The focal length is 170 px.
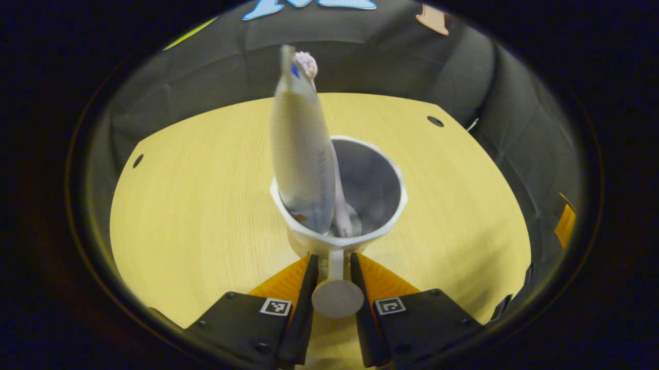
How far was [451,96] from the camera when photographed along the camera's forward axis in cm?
44.6

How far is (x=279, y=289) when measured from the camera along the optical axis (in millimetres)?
79

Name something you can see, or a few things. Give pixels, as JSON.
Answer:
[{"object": "cup", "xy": [375, 188]}]

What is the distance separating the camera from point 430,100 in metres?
0.525

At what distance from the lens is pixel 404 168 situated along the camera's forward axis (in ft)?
0.875

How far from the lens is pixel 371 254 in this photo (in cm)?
18.3

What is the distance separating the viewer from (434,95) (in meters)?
0.491
